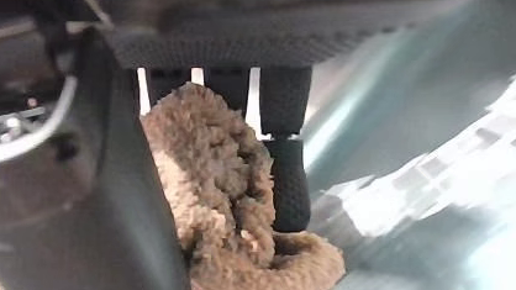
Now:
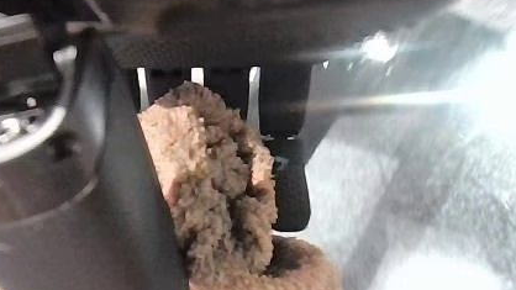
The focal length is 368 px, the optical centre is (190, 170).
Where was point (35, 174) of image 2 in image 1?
on the gripper
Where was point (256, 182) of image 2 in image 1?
moved
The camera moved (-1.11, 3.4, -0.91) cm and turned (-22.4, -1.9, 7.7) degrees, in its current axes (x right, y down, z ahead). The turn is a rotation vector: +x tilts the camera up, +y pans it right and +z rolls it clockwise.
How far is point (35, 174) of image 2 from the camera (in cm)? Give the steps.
In image 1: it moves with the camera, so can't triangulate
Depth ≈ 4.7 cm
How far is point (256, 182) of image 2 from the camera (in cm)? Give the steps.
In image 1: it moved, so can't triangulate
Depth ≈ 8.2 cm
